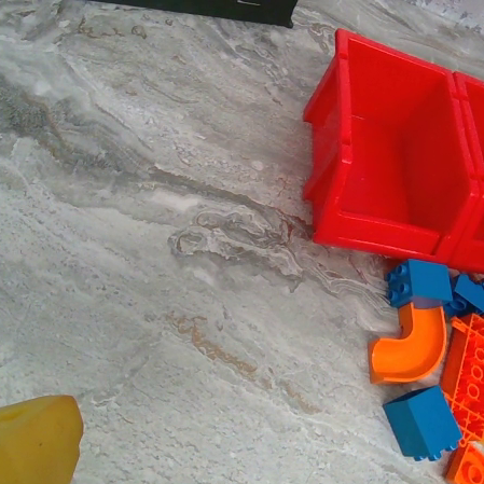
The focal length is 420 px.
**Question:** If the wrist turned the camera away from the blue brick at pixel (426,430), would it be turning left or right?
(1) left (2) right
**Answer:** (1)

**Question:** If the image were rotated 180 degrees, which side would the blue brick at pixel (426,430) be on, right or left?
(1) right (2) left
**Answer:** (2)

